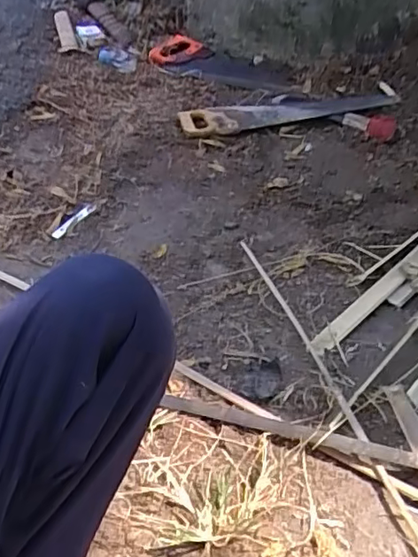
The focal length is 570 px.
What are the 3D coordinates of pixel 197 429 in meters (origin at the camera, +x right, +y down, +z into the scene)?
(-0.015, 0.201, 0.758)

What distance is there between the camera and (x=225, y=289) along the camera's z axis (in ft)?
3.29

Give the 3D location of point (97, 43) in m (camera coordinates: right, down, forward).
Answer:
(-0.339, -0.716, 1.773)

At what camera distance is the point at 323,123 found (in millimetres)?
1358

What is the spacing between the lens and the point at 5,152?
4.541ft

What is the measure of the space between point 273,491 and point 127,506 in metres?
0.18

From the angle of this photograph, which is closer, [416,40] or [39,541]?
[39,541]

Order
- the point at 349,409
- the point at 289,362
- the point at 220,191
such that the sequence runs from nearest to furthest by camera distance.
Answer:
the point at 349,409 < the point at 289,362 < the point at 220,191

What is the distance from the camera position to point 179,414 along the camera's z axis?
776 mm

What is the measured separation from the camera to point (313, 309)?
959 mm

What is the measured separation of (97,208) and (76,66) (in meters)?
0.67

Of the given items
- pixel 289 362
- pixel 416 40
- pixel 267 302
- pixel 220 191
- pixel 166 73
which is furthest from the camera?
pixel 166 73

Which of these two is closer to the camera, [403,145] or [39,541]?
[39,541]

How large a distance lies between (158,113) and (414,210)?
0.71 m

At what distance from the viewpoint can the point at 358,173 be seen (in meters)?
1.25

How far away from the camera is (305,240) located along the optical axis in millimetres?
1090

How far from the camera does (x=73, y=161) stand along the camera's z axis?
137.8 centimetres

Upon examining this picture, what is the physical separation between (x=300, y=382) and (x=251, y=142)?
0.72m

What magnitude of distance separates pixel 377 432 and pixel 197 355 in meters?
0.28

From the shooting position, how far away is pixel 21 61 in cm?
169.8

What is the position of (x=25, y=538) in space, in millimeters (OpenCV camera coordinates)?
(-144, 204, 448)

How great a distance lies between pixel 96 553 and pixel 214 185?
0.79 meters

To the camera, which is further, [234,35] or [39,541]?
[234,35]
